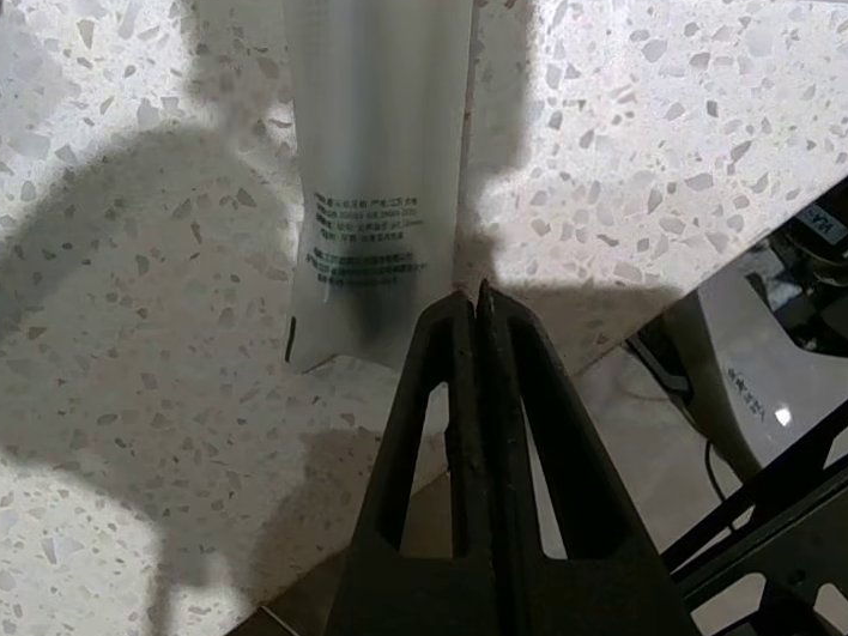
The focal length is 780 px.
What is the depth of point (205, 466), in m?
0.185
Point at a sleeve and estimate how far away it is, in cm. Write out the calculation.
Pixel: (376, 133)
Edge pixels: (296, 144), (462, 144)
Span in the image = 462 - 296 = 166 px
Physical span: about 3.2 cm
Depth = focal length * physical span / span in the image = 780 * 3.2 / 166 = 15.0 cm
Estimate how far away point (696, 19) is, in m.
0.150
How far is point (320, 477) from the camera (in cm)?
18.7
